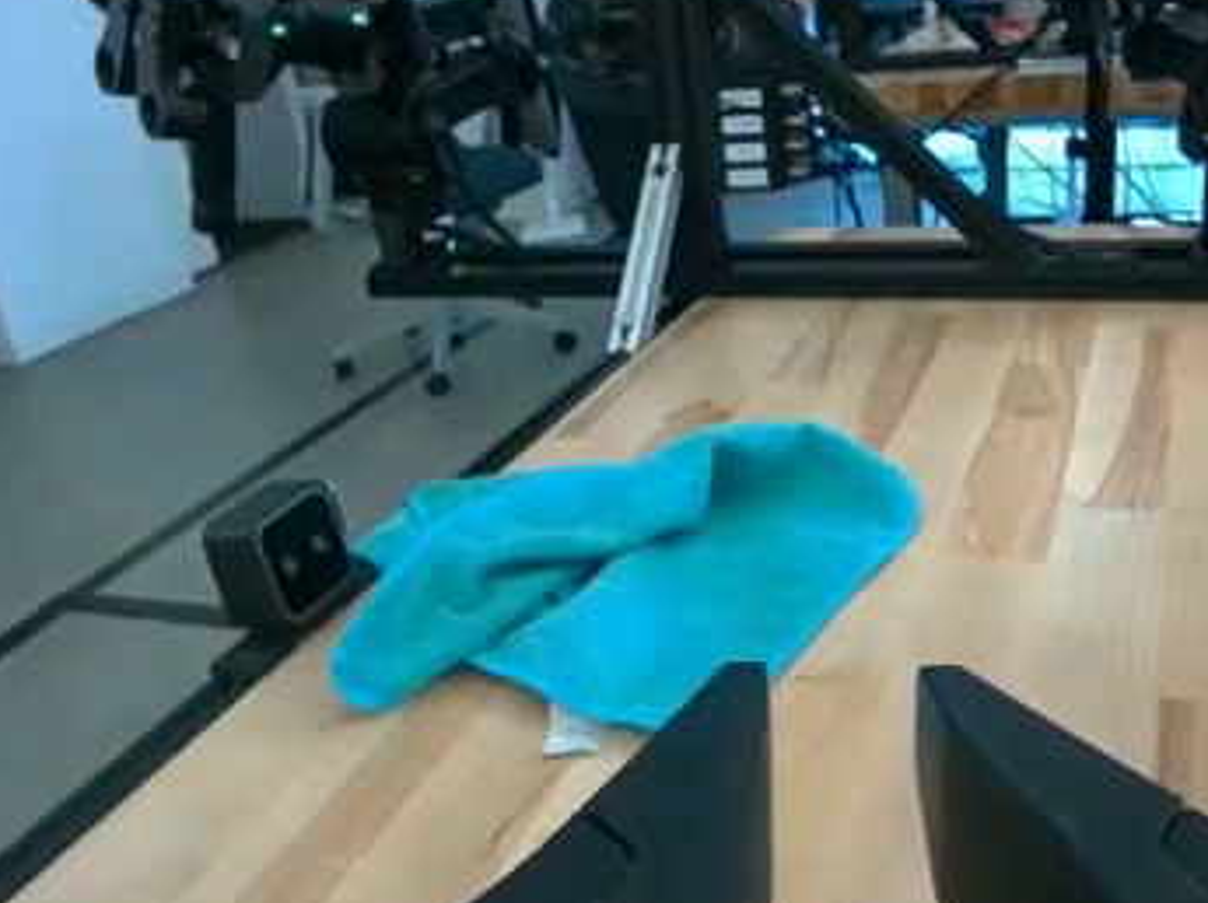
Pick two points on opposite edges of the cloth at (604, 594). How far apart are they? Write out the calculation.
Actual span ≈ 22.8 cm
Edges: (333, 648), (910, 534)
Span in the image = √((910 − 333)² + (648 − 534)²) = 588 px
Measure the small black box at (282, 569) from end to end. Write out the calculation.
Actual span ≈ 5.6 cm
Edges: (261, 489), (298, 627)
Span in the image = √((298 − 261)² + (627 − 489)²) = 143 px
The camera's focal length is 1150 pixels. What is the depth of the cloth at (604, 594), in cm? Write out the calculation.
Distance from the camera = focal length × actual span ÷ span in the image = 1150 × 22.8 ÷ 588 = 44.6 cm
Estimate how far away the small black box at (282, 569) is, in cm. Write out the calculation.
Distance from the camera = focal length × actual span ÷ span in the image = 1150 × 5.6 ÷ 143 = 45.0 cm
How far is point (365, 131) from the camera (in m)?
0.823
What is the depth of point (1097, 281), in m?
0.724
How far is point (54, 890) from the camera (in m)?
0.337
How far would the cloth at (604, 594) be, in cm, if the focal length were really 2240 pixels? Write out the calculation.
Distance from the camera = focal length × actual span ÷ span in the image = 2240 × 22.8 ÷ 588 = 86.9 cm
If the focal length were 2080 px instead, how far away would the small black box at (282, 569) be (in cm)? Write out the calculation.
Distance from the camera = focal length × actual span ÷ span in the image = 2080 × 5.6 ÷ 143 = 81.5 cm
